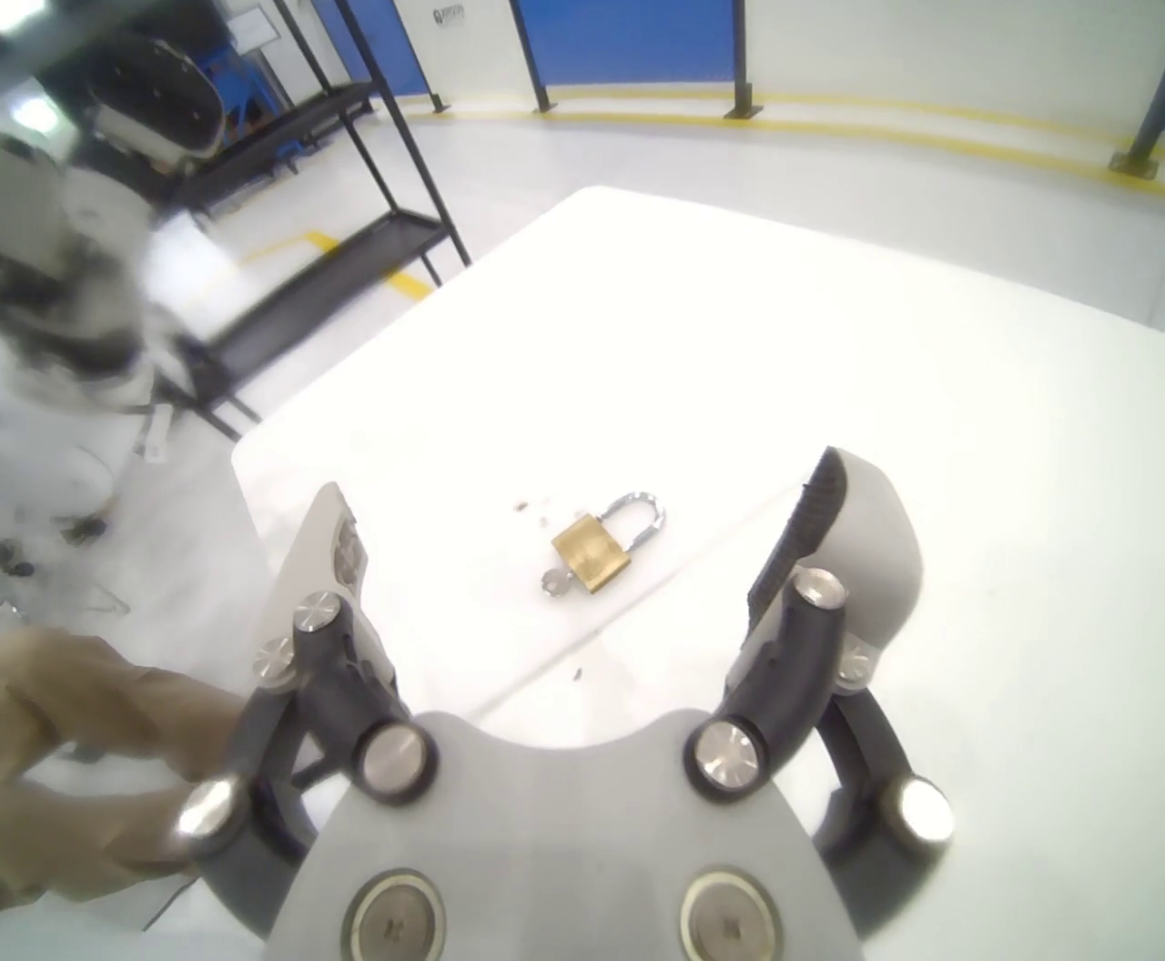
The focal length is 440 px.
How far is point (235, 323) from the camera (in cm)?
110.9
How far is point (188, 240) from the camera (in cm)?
310.1
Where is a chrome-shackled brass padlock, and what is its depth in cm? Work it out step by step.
Position in the image: (592, 555)
Edges: (542, 589), (657, 502)
Apparent size = sqrt((657 - 542)^2 + (589 - 502)^2) = 144 px
Real size: about 9.8 cm
Distance = focal length * real size / apparent size = 440 * 9.8 / 144 = 29.9 cm
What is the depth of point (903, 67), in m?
1.424
